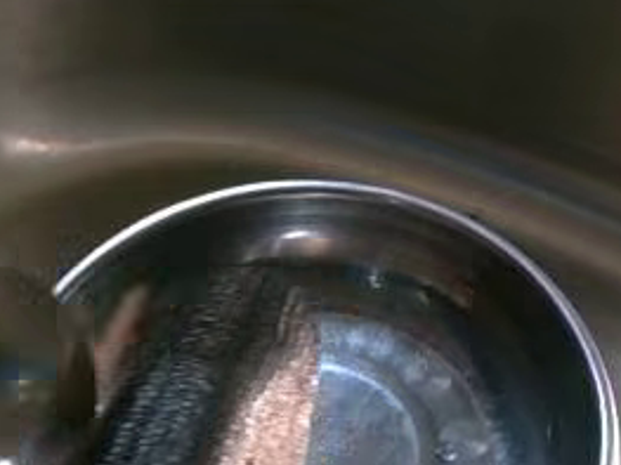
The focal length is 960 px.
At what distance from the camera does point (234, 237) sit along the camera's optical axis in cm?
31.3

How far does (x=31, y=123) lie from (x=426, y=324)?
0.192 m

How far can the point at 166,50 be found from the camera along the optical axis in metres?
0.421

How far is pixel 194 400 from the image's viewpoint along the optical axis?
74 millimetres

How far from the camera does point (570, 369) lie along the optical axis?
0.284 m

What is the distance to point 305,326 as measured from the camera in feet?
0.306

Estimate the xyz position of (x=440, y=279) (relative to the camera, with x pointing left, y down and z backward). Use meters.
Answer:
(-0.043, 0.015, -0.309)

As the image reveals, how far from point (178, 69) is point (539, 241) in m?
0.173

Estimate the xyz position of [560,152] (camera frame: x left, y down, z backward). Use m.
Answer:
(-0.113, -0.037, -0.419)

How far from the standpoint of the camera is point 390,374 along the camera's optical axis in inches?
12.07

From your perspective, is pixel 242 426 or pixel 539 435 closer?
pixel 242 426

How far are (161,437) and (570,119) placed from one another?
14.54 inches

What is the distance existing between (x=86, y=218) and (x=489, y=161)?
0.565 ft

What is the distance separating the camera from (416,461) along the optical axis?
291 mm

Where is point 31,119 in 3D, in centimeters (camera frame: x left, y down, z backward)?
(10.9, -4.6, -40.7)

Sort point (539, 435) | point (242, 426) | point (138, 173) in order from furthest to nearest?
point (138, 173), point (539, 435), point (242, 426)

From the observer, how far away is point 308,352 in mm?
95

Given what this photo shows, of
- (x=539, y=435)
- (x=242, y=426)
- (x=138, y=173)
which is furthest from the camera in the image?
(x=138, y=173)

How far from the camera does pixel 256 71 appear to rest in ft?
1.413

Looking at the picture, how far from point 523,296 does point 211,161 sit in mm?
172

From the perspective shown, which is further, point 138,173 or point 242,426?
point 138,173

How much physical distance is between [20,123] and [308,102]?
11.8 cm
